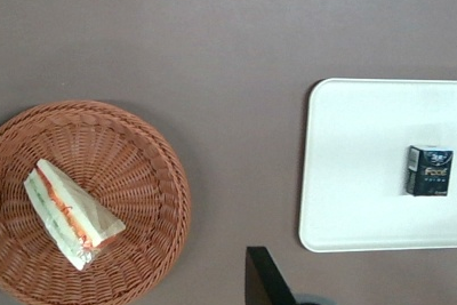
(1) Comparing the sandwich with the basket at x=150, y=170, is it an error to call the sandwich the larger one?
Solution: yes
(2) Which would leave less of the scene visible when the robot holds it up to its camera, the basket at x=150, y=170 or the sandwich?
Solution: the basket
